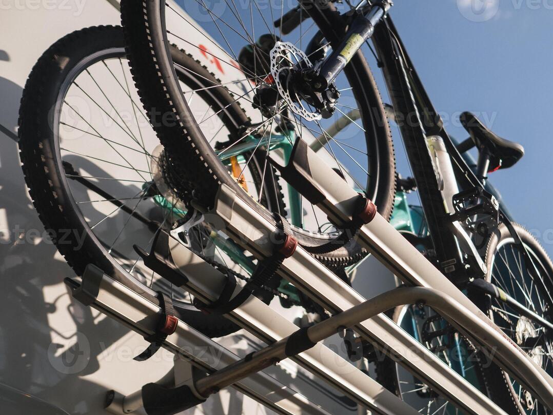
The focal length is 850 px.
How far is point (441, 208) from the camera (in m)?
2.21
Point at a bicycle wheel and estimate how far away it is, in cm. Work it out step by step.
Position in the image: (106, 162)
Edge pixels: (63, 38), (206, 334)
Size in pixels = √((206 - 63)² + (334 - 38)²) = 329 px
Physical size ≈ 77.7 cm
Depth = focal length · physical size / size in pixels = 850 · 77.7 / 329 = 200.7 cm
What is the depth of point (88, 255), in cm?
157.2
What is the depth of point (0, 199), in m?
1.86
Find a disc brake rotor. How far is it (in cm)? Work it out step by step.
Position in the image: (283, 69)
Edge pixels: (280, 41), (307, 120)
Size in pixels = √((307 - 280)² + (120 - 41)²) = 83 px
Physical size ≈ 16.9 cm
Depth = focal length · physical size / size in pixels = 850 · 16.9 / 83 = 173.1 cm
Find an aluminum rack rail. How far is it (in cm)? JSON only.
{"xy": [409, 273], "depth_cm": 160.1}
